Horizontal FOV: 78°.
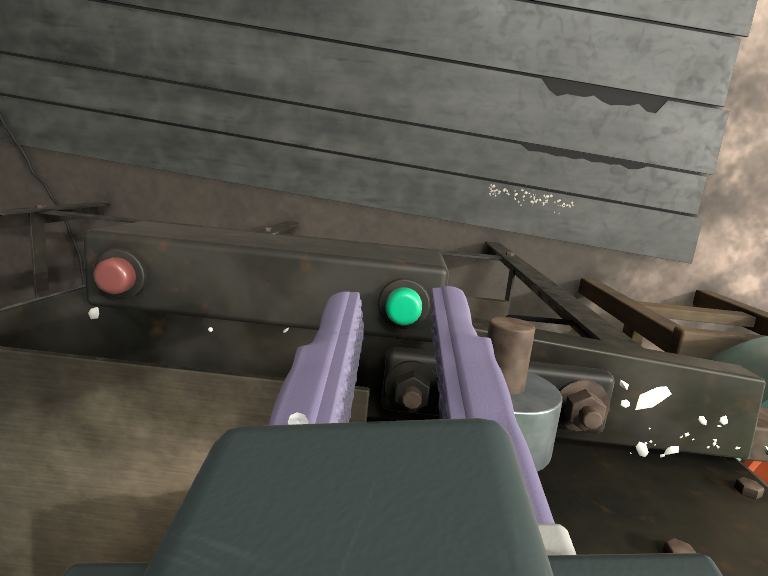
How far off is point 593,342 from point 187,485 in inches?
8.37

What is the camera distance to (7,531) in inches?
9.37

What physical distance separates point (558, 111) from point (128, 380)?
88.6cm

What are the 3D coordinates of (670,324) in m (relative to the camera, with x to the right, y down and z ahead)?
(0.398, 0.051, 0.655)

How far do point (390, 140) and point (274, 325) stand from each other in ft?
2.44

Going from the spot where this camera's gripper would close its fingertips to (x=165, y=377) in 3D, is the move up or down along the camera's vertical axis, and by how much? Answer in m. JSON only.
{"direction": "down", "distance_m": 0.032}

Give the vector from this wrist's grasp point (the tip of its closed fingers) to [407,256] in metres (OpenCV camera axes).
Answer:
(0.008, -0.024, 0.074)

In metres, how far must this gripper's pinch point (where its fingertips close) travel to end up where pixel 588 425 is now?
0.11

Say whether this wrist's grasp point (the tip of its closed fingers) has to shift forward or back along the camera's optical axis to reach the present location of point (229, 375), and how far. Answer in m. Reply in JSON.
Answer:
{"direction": "forward", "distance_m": 0.044}

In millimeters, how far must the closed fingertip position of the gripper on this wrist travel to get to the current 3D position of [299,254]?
77

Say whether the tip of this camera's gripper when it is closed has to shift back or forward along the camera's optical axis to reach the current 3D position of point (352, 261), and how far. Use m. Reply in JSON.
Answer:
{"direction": "forward", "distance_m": 0.056}

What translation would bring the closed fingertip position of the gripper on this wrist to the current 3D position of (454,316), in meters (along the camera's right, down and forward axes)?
(0.017, 0.000, -0.027)

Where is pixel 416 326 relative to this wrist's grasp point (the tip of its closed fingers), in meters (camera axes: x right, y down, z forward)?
(0.011, 0.011, 0.061)

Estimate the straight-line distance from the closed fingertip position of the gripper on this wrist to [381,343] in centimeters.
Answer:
7.1

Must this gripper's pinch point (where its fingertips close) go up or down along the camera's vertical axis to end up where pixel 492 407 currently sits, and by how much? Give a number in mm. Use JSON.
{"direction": "down", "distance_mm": 17}

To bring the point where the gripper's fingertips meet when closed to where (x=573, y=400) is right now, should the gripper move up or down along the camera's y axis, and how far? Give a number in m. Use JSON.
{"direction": "down", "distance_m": 0.044}

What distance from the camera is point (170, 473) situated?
225 millimetres

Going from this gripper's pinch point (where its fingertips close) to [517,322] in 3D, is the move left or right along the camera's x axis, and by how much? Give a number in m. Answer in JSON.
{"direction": "right", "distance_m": 0.052}

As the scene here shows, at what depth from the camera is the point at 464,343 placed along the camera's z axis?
125mm

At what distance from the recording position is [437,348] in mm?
133
